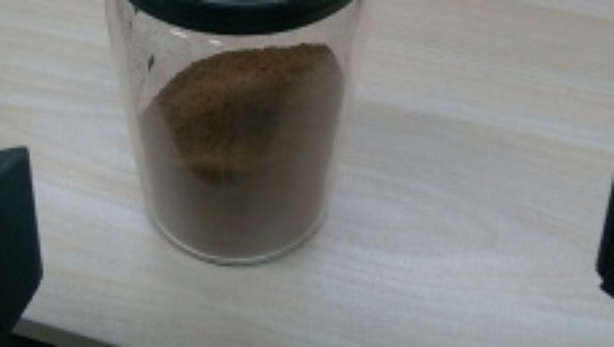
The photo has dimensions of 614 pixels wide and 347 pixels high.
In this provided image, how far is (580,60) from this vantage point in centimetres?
27.4

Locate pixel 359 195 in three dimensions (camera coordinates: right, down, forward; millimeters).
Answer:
(19, 7, 218)

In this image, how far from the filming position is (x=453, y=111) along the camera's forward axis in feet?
0.809

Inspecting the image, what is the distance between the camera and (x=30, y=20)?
260 mm

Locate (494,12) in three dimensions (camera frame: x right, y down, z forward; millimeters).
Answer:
(92, -80, 291)

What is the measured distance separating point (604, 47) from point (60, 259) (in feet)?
0.837

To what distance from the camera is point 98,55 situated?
25.0 cm

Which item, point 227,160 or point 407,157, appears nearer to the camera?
point 227,160

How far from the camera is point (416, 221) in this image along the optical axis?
0.212 m

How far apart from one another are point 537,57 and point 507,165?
0.232ft

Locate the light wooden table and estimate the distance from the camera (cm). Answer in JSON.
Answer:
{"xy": [558, 73], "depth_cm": 26.7}

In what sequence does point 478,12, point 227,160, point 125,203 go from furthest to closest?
1. point 478,12
2. point 125,203
3. point 227,160

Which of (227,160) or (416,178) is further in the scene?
(416,178)

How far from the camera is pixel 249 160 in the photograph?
0.517 ft

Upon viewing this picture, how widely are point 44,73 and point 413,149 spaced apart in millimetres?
158

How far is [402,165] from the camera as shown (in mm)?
227

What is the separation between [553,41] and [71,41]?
0.737ft

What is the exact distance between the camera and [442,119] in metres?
0.243
